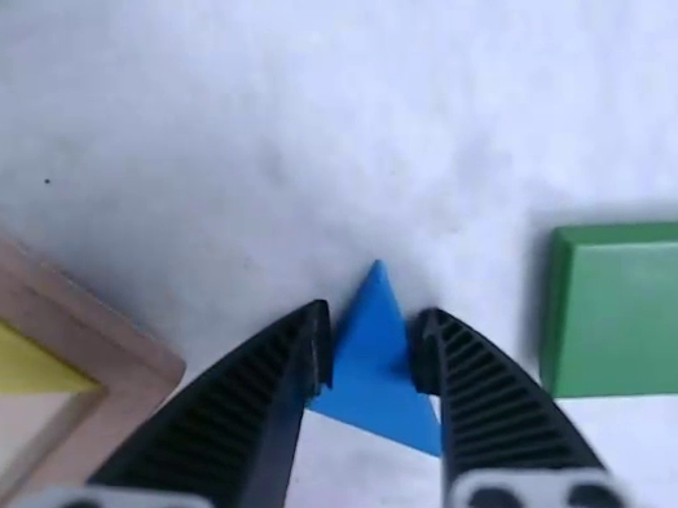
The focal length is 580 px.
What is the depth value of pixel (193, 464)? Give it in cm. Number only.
8.6

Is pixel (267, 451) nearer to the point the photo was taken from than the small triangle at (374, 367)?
Yes.

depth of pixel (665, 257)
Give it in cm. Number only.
10.1

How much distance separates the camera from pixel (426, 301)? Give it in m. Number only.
0.116

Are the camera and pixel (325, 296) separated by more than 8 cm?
Yes.

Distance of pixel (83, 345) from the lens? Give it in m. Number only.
0.107

